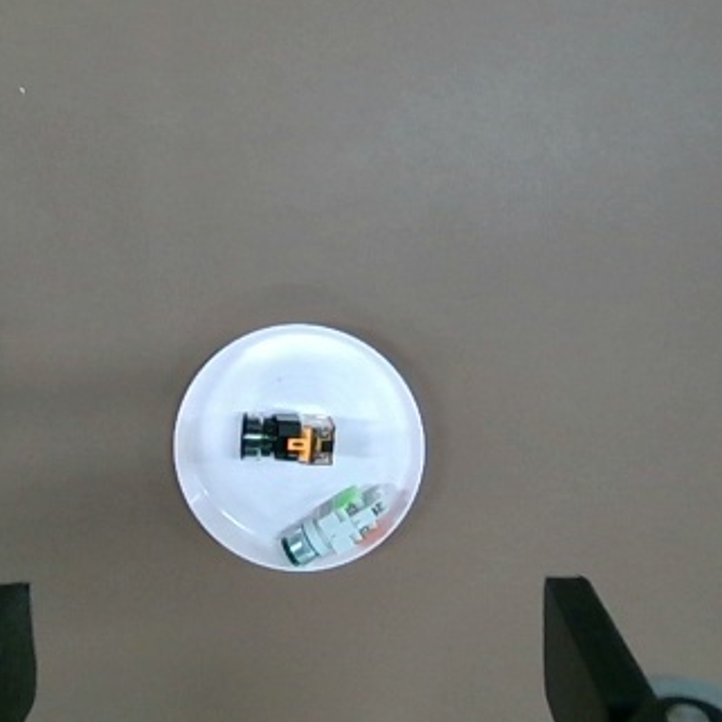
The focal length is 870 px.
What's the actual width across the white plate?
roughly 18.4 centimeters
Camera-to-white plate range?
roughly 65.7 centimeters
